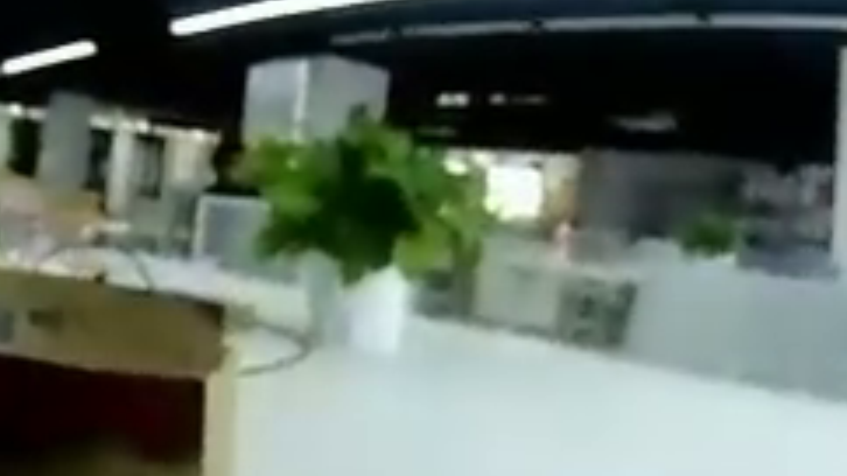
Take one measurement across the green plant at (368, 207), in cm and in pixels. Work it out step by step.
True size ≈ 19.4 cm
Endpoints: (352, 125), (380, 266)
Apparent size = √((380 − 352)² + (266 − 125)²) = 144 px
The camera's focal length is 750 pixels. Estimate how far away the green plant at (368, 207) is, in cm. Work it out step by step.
Depth = focal length × true size / apparent size = 750 × 19.4 / 144 = 101.0 cm
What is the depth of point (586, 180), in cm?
551.4
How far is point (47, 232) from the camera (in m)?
1.48
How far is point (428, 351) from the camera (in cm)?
110.9
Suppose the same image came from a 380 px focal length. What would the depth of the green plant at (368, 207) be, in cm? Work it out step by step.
Depth = focal length × true size / apparent size = 380 × 19.4 / 144 = 51.2 cm
